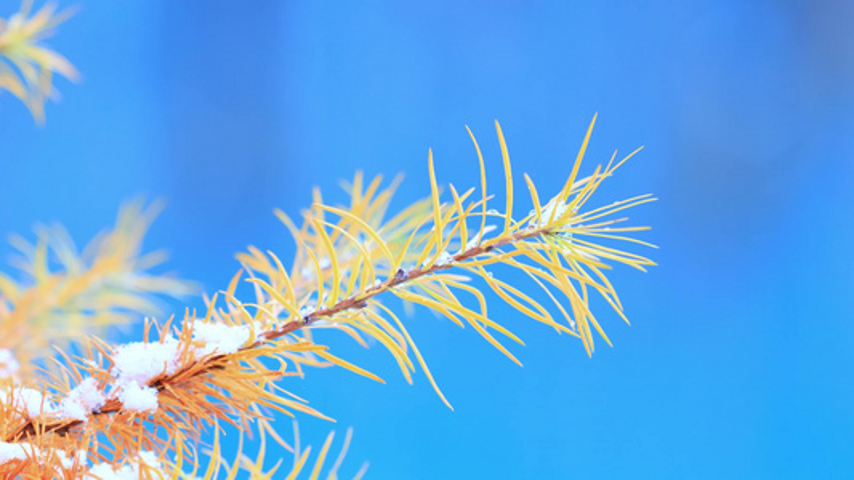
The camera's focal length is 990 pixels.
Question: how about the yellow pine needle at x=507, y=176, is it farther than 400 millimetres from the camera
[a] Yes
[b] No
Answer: [b] No

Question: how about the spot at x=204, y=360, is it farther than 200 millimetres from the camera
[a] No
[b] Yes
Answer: [b] Yes

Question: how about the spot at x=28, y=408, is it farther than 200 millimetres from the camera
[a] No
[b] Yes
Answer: [b] Yes

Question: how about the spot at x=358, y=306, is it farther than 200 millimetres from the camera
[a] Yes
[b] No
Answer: [a] Yes

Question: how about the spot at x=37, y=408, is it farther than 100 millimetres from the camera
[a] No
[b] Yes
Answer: [b] Yes

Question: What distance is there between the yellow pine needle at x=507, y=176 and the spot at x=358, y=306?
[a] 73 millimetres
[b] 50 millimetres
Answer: [b] 50 millimetres

